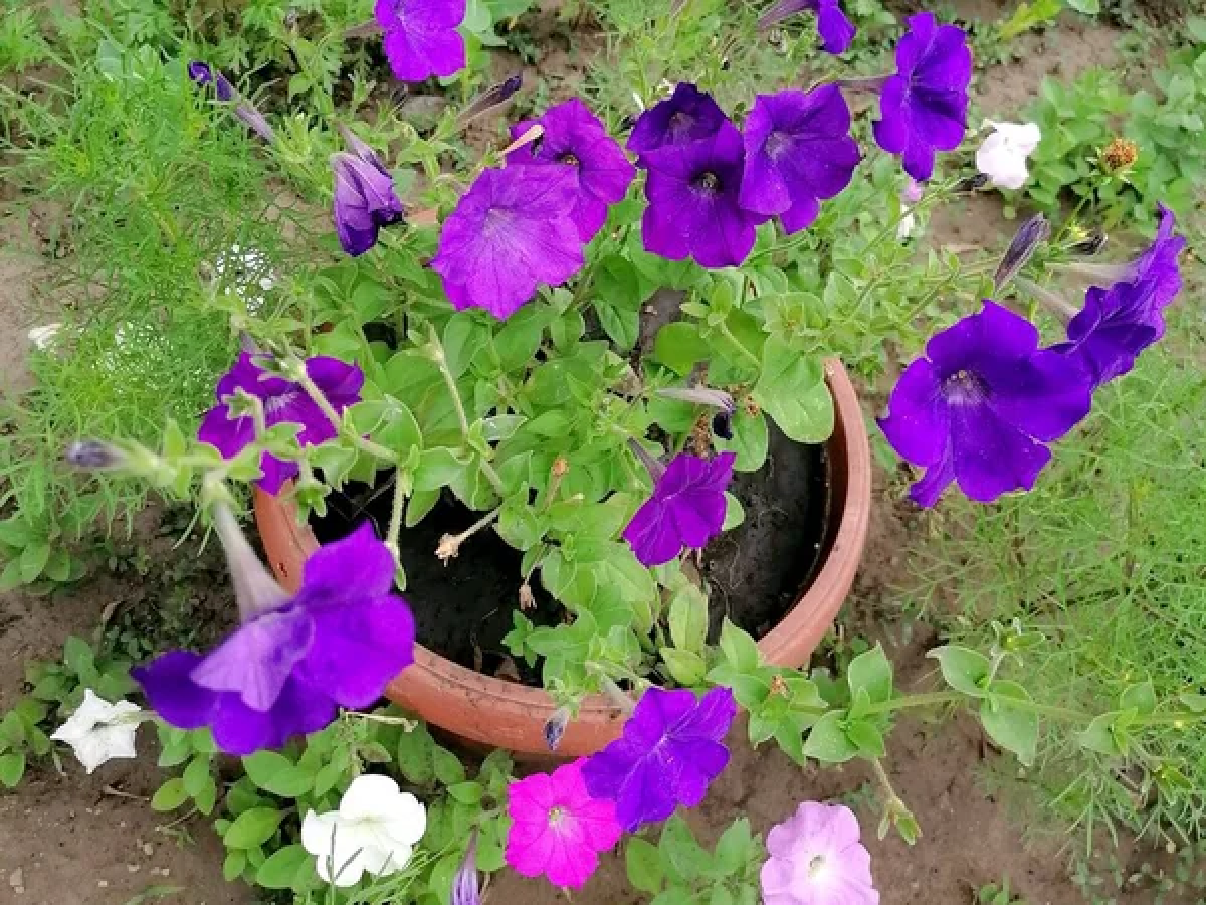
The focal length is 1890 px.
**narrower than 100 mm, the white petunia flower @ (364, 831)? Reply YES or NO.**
YES.

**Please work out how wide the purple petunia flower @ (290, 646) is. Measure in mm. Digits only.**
87

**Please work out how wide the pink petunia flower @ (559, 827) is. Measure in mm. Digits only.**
56

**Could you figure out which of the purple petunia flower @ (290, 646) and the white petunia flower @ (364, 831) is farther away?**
white petunia flower

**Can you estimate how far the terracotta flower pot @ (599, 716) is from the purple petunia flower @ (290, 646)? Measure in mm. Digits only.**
300

